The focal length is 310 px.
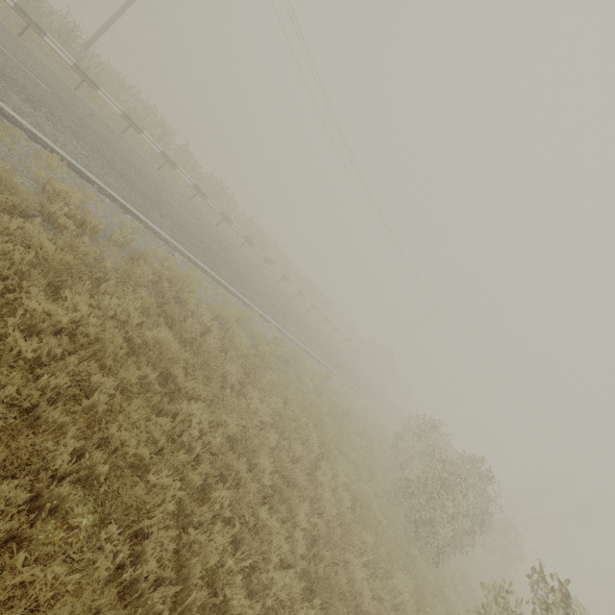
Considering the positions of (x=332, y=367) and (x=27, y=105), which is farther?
(x=332, y=367)

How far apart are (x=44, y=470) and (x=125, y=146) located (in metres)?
13.5

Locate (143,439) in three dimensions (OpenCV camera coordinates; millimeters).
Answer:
(-2237, 1804, 4199)

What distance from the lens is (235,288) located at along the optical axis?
12.5 metres

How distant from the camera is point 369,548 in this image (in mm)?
7027

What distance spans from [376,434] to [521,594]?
46.7ft

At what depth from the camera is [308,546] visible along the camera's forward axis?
233 inches

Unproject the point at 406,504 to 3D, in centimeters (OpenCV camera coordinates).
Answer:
(356, 707, 1101)

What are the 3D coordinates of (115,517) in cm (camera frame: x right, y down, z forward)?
(-196, 214, 314)

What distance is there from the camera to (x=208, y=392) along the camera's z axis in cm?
579

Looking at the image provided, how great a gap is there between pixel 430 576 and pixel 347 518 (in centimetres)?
400

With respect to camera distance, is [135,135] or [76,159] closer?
[76,159]

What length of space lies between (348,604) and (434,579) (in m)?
4.46

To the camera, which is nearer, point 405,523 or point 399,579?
point 399,579

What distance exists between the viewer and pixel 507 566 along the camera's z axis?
18.7 meters

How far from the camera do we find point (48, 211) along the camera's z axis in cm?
573

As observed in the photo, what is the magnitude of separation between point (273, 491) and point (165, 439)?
8.86ft

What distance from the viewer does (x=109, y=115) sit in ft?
47.6

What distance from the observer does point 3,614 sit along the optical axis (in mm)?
2201

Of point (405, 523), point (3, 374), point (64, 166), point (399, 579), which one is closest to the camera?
point (3, 374)

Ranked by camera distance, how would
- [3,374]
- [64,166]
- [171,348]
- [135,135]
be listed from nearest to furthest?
[3,374] → [171,348] → [64,166] → [135,135]

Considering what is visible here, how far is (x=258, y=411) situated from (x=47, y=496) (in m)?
4.72

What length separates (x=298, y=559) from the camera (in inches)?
207
